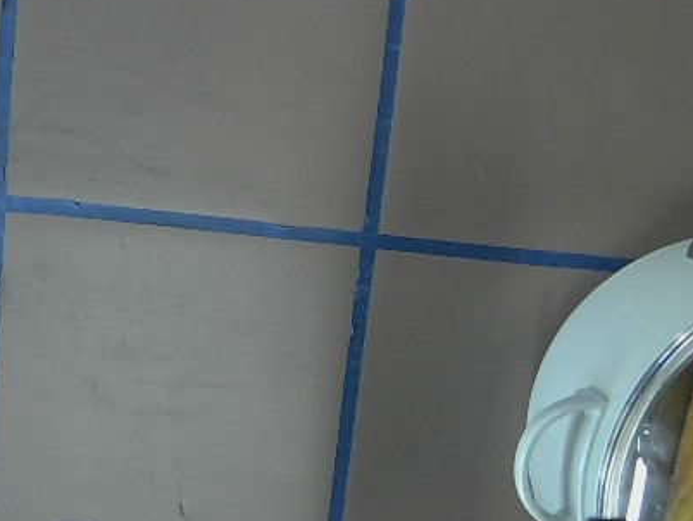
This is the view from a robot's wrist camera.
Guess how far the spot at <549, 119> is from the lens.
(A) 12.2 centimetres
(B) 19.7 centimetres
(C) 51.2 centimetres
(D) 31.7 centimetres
C
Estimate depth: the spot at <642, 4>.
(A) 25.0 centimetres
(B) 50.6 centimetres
B
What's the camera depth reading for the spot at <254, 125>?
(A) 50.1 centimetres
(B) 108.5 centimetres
A
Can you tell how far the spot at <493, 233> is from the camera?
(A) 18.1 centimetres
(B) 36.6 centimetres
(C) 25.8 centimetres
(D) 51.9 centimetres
D
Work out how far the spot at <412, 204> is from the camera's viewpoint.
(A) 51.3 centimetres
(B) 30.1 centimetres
A
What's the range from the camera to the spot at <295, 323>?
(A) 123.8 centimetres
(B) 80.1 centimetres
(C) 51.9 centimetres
C
